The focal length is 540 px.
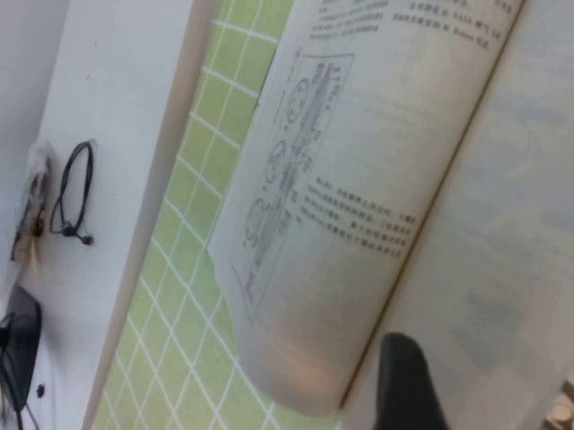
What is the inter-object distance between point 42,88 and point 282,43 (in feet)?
2.499

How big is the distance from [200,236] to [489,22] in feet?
0.863

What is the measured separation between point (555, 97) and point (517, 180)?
3.2cm

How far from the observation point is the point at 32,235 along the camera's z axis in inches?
33.99

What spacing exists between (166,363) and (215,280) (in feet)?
0.304

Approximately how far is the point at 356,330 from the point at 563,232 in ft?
0.291

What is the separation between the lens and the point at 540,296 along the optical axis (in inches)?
7.43

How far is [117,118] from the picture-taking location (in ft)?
2.053

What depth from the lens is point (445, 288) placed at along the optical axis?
0.219 m

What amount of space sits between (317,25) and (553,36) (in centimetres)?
14.1

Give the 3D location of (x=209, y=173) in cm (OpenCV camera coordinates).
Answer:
(-5.8, -4.1, 41.2)

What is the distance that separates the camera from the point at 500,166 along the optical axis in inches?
8.18

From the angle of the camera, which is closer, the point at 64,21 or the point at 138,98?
the point at 138,98

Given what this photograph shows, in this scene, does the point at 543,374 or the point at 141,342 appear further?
the point at 141,342

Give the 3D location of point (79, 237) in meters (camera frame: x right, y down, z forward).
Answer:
(-0.247, 0.013, 0.655)

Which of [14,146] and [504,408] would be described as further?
[14,146]

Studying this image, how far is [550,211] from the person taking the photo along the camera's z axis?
7.49 inches

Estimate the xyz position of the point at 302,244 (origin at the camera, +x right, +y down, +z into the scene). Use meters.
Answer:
(0.007, 0.007, 0.230)

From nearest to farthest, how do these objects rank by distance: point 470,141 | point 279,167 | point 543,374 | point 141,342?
point 543,374 → point 470,141 → point 279,167 → point 141,342

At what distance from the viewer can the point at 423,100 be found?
19.5cm

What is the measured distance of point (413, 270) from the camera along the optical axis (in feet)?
0.760

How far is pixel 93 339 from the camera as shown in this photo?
0.568 m

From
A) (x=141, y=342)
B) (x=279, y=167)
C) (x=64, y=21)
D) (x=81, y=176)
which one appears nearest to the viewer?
(x=279, y=167)
